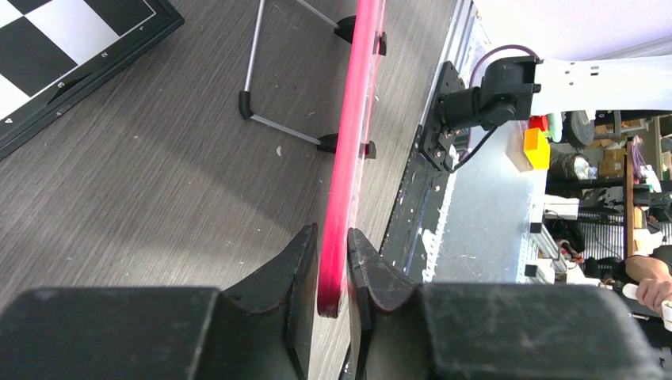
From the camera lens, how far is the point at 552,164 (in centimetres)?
329.8

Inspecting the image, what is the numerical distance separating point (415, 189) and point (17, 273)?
44.6 centimetres

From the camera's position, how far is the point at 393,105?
495mm

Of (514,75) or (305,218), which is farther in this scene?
(514,75)

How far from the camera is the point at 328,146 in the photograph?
388 millimetres

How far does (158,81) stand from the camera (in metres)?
0.273

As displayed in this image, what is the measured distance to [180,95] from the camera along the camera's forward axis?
28.5cm

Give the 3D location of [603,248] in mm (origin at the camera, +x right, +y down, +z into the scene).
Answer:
(2531, 536, 3198)

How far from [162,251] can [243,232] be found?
72 mm

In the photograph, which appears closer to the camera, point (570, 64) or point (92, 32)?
point (92, 32)

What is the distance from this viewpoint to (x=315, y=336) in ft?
1.210

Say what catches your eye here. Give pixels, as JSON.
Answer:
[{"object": "wire stand", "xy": [246, 101]}]

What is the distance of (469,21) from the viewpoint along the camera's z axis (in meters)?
0.701

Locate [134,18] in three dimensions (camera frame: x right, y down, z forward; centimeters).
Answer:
(-14.8, -12.8, 24.9)

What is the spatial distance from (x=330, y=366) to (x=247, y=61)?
1.104 ft

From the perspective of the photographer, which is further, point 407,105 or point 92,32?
point 407,105

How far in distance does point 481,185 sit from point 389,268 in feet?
2.139

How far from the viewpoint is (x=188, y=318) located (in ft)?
0.107
